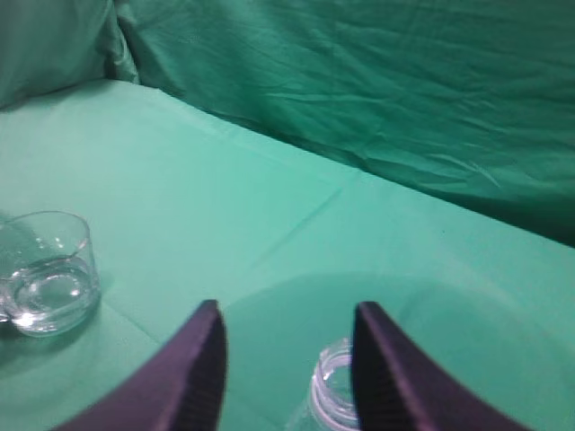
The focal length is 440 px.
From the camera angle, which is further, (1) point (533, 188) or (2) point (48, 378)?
(1) point (533, 188)

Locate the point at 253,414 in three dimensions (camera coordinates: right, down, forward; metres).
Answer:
(-0.026, 0.158, 0.328)

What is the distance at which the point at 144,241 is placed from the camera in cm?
47.7

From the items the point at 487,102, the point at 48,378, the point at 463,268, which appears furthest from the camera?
the point at 487,102

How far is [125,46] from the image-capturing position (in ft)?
2.731

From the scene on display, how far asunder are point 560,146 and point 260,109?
16.23 inches

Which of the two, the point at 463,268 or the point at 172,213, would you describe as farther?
the point at 172,213

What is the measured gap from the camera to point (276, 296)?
1.375ft

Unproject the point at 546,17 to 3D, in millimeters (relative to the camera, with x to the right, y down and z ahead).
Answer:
(244, -174, 422)

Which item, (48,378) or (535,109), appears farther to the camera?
(535,109)

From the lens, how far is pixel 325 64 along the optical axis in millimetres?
600

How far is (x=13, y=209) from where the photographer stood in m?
0.525

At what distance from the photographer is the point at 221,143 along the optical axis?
0.659 m

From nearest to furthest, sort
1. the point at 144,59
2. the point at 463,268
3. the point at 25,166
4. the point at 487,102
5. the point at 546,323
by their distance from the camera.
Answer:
the point at 546,323, the point at 463,268, the point at 487,102, the point at 25,166, the point at 144,59

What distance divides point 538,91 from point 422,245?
0.197 m

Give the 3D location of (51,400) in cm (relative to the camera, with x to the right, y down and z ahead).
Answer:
(-17.7, 14.9, 33.1)

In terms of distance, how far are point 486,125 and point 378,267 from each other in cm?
21.1

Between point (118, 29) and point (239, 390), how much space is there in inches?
28.20

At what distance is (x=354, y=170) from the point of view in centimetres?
60.3

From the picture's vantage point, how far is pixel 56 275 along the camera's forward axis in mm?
415

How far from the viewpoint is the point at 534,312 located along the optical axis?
1.312ft

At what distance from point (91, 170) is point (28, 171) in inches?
3.26

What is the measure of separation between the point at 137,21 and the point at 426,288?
0.678m
